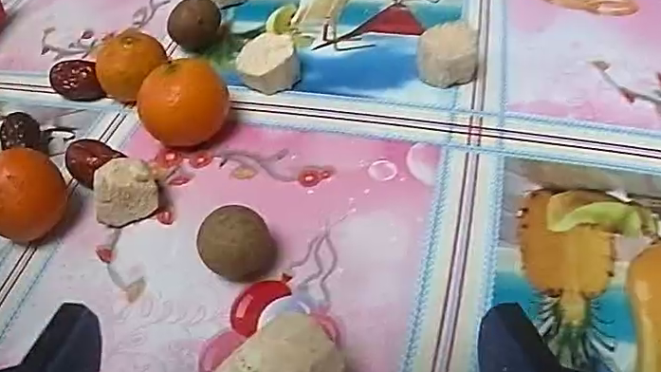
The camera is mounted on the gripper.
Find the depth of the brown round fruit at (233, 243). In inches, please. It's roughly 6.5 inches from the lens.
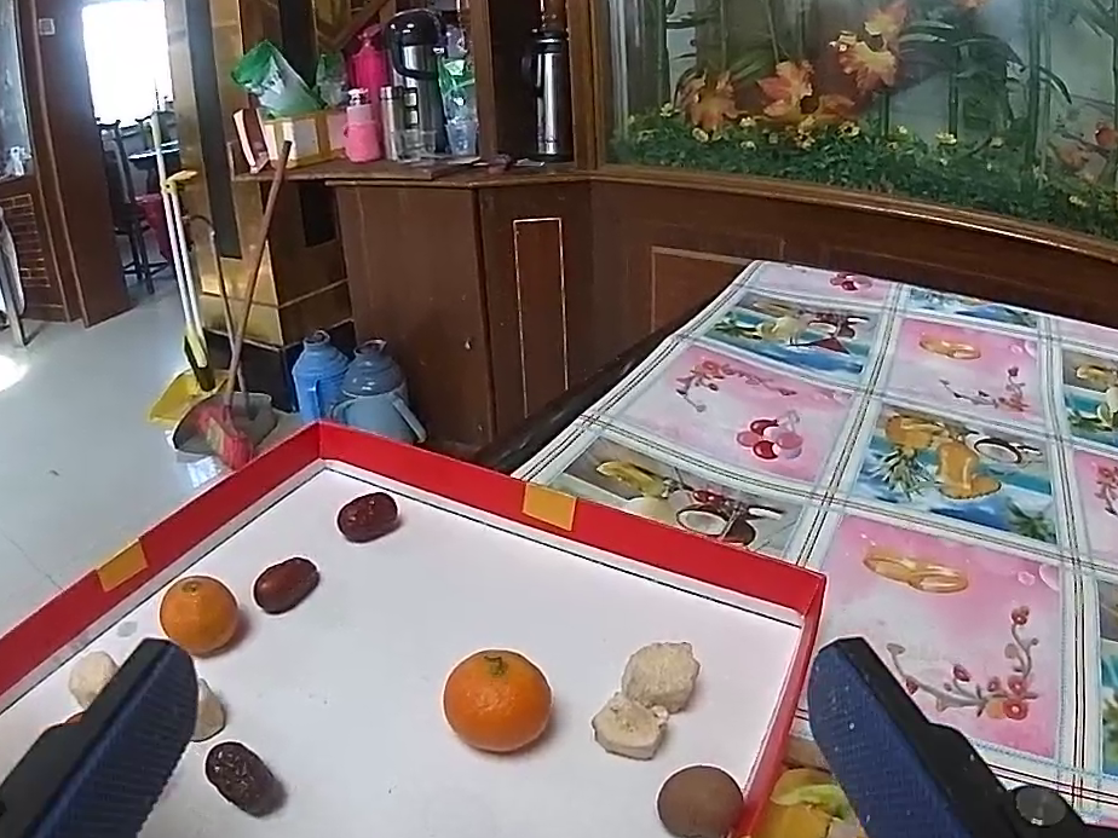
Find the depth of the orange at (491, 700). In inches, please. It's roughly 8.8 inches from the lens.
